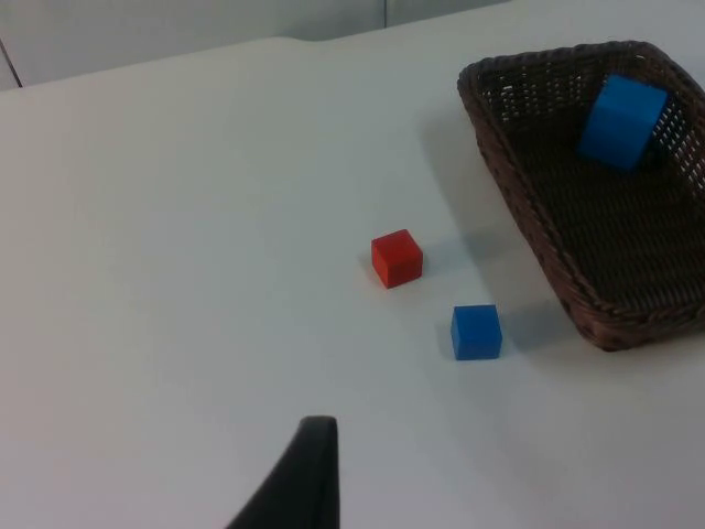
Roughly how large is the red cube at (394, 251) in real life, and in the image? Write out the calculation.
Real span ≈ 4.0 cm
Endpoints: (388, 233), (405, 283)
Apparent span = sqrt((405 - 388)^2 + (283 - 233)^2) = 53 px
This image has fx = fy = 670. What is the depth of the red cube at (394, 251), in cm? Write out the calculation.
Distance from the camera = focal length * real span / apparent span = 670 * 4.0 / 53 = 50.6 cm
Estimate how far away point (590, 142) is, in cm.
56.9
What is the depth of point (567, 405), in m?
0.446
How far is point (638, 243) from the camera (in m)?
0.523
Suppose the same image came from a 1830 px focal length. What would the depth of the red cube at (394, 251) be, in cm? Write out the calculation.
Distance from the camera = focal length * real span / apparent span = 1830 * 4.0 / 53 = 138.1 cm
